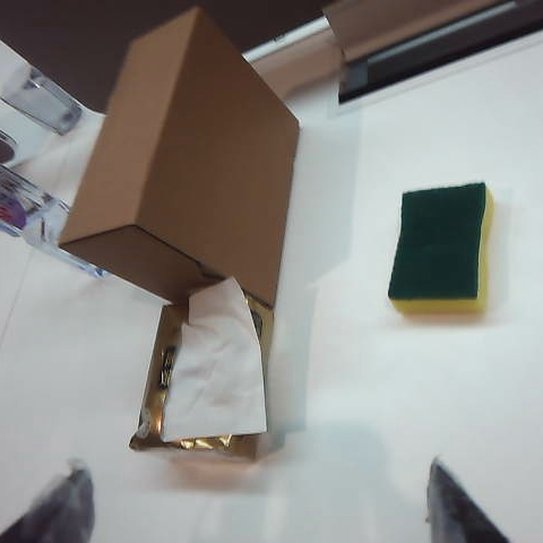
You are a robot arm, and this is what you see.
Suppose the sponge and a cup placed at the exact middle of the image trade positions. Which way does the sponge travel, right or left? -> left
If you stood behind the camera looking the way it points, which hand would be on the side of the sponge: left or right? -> right
